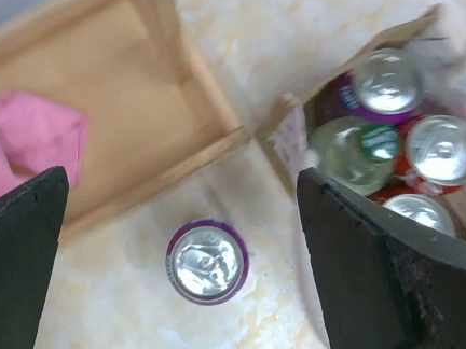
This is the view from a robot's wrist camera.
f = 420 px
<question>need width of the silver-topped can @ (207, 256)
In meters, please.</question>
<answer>0.062 m, roughly.</answer>
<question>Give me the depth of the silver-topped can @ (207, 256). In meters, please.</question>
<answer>Approximately 0.317 m.</answer>
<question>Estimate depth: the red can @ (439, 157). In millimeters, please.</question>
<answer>Somewhere near 314 mm.</answer>
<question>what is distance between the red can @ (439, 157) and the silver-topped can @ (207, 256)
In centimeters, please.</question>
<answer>They're about 19.0 cm apart.</answer>
